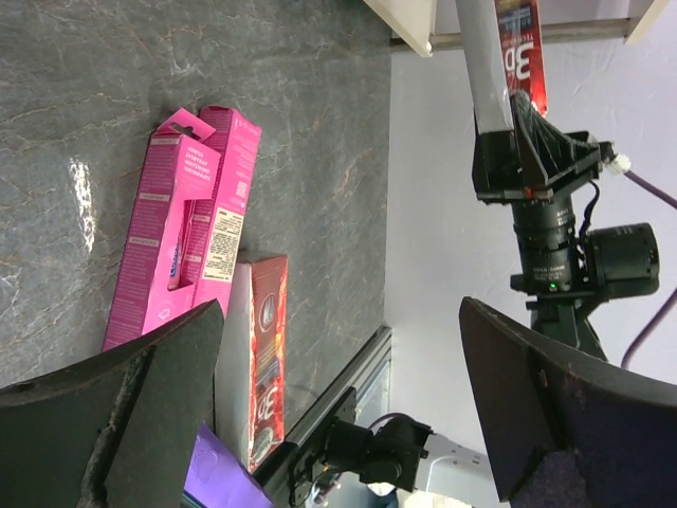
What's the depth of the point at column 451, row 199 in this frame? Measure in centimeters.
About 74.2 cm from the camera.

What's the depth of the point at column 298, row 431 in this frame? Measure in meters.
The camera is 0.539 m from the point at column 298, row 431.

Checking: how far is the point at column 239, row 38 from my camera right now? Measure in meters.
0.350 m.

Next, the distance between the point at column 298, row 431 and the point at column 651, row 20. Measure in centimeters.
Straight line: 64.9 cm.

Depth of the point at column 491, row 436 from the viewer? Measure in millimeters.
That's 117 mm.

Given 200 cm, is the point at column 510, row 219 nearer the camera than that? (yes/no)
Yes.

